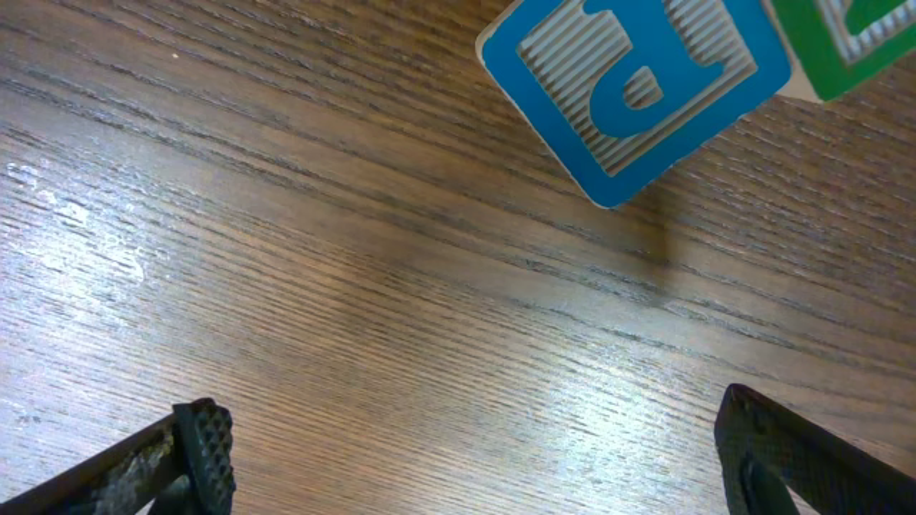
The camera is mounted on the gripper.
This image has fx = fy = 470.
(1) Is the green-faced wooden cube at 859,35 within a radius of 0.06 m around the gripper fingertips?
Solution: no
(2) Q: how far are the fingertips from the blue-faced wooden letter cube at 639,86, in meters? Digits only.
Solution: 0.070
